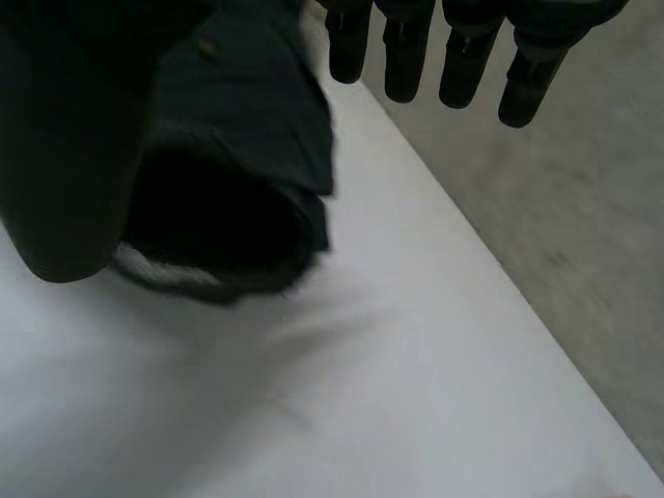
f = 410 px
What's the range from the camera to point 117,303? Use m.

About 0.204 metres.

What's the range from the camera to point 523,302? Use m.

About 0.604 metres.

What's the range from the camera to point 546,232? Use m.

About 0.602 metres.

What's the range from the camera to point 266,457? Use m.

About 0.202 metres.

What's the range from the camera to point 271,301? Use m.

About 0.269 metres.

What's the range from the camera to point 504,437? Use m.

About 0.348 metres.

